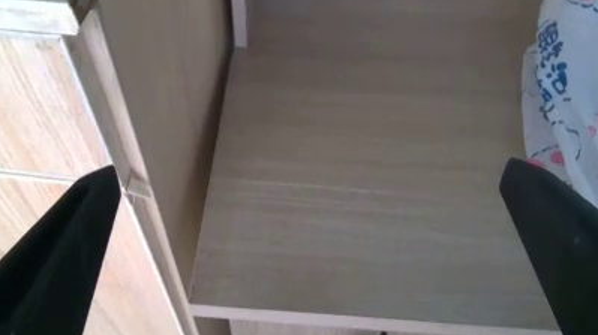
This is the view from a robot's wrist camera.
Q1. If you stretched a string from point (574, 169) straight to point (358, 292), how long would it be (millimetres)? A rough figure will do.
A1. 222 millimeters

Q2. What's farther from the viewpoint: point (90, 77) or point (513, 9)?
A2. point (513, 9)

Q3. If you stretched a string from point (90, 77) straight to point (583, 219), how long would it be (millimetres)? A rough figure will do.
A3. 239 millimeters

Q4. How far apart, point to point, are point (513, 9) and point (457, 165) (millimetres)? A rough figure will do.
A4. 290 millimeters

